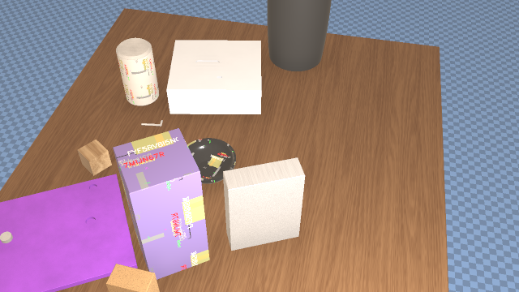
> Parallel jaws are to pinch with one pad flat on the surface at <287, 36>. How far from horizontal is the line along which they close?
2°
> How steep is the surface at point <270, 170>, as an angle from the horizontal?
0°
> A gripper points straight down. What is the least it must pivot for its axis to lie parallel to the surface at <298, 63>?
5°
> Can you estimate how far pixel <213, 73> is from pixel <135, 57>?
0.15 metres
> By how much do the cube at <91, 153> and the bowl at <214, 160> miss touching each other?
0.12 metres
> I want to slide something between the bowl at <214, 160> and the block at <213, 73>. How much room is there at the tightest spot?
0.09 metres
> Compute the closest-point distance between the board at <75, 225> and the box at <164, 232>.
0.01 metres
